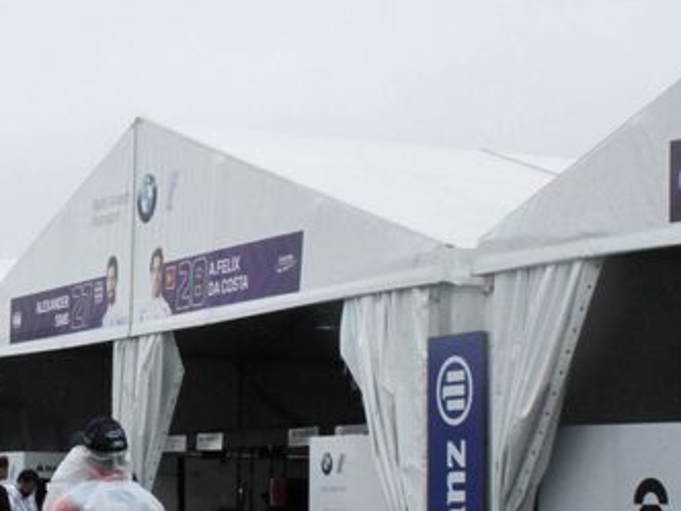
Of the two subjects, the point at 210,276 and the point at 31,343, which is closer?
the point at 210,276

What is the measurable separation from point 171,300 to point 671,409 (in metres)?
5.76

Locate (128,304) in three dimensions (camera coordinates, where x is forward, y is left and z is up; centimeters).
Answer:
(2149, 235, -54)

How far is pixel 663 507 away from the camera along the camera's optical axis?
15.2m

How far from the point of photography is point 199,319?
20.0 metres

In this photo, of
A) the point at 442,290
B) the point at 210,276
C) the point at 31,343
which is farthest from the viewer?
the point at 31,343

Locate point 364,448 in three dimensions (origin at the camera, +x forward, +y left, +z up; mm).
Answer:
(18402, -215, -1808)

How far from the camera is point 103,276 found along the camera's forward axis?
72.8ft

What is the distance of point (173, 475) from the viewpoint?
26.6 m

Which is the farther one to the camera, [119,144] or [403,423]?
[119,144]

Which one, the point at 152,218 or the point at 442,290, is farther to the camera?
the point at 152,218

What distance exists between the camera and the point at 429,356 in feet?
54.7

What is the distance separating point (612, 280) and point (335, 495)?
3756 mm

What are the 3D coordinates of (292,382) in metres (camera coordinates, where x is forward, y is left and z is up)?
(27.97, 0.69, -1.82)

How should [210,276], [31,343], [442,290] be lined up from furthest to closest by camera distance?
[31,343] > [210,276] > [442,290]

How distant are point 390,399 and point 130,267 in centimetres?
538

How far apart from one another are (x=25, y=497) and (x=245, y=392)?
771cm

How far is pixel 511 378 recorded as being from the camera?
1576 centimetres

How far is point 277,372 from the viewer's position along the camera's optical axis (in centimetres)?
2800

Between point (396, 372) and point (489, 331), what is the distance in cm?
115

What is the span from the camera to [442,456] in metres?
16.5

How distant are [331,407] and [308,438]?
23.4ft

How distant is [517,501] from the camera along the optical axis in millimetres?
15829
